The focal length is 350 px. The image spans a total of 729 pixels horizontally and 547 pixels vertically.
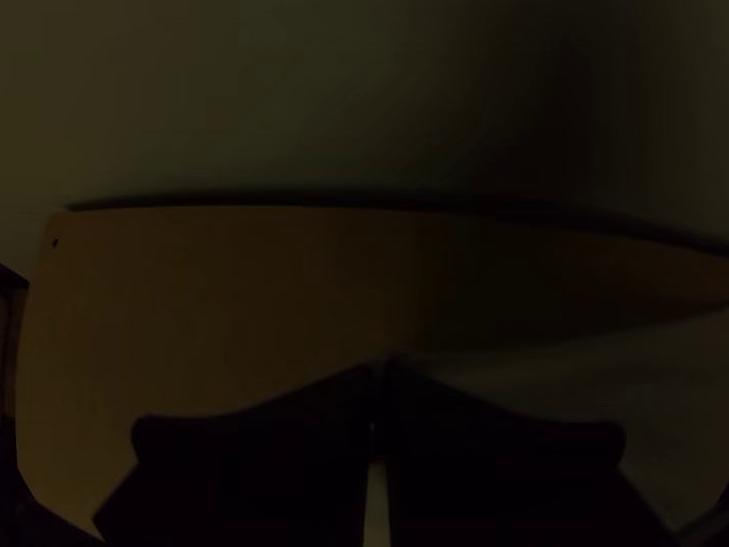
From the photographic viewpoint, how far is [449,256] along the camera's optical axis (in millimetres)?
202

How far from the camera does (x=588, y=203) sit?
22.3cm

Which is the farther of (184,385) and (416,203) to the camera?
(416,203)

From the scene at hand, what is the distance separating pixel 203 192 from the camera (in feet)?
0.722

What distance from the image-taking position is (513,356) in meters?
0.171

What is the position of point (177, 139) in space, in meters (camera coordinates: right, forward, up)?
(-0.114, 0.180, 0.082)

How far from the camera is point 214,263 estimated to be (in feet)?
0.646

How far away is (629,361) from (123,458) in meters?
0.317

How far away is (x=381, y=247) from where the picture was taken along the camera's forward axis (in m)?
0.203

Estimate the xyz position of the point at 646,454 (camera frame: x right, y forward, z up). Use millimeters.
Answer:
(180, 146, -117)

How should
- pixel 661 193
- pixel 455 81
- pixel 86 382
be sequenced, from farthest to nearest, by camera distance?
pixel 661 193 > pixel 86 382 > pixel 455 81

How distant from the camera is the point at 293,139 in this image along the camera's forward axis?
187 millimetres

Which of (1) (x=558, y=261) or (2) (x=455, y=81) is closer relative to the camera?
(2) (x=455, y=81)

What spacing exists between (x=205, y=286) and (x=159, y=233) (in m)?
0.055

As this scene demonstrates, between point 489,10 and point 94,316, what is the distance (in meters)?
0.277

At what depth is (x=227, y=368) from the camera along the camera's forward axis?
0.176 metres

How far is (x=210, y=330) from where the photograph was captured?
0.183m

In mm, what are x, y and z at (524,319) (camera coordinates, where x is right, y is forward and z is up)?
(94, 189, -27)

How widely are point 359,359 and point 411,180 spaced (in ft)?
0.386

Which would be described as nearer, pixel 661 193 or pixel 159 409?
pixel 159 409

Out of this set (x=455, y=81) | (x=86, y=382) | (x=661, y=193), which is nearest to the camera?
(x=455, y=81)

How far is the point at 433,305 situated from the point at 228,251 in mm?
124

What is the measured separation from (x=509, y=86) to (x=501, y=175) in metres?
0.076
